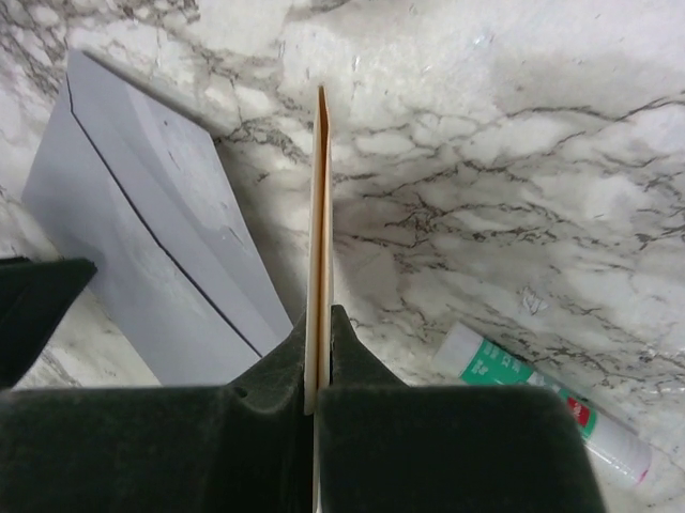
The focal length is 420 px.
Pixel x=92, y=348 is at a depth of 0.307 m.
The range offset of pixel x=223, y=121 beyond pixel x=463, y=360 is 0.043 m.
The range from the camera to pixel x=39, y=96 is 0.260 m.
